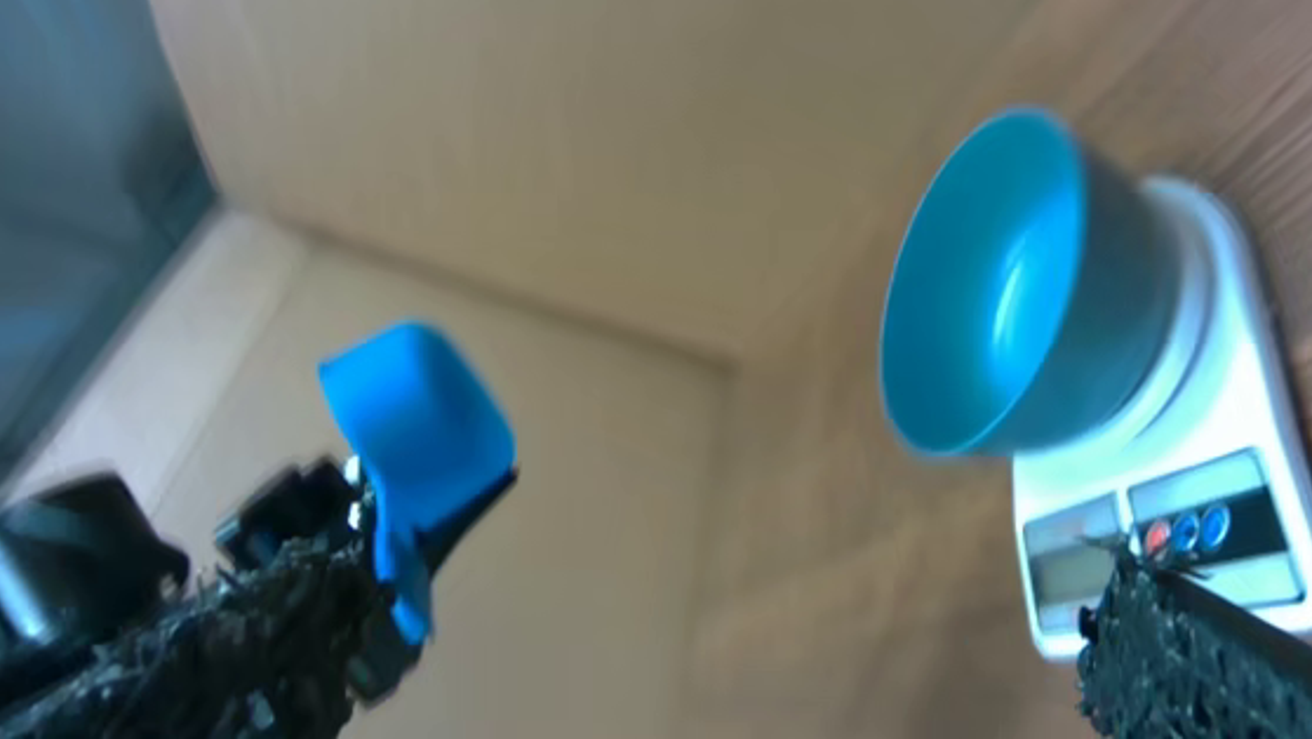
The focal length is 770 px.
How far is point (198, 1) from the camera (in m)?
0.742
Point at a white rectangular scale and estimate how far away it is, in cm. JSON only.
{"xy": [1183, 478], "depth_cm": 30.9}
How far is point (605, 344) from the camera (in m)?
1.138
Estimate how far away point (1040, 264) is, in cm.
41.5
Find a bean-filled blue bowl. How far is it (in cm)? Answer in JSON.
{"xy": [1038, 269], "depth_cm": 41.6}
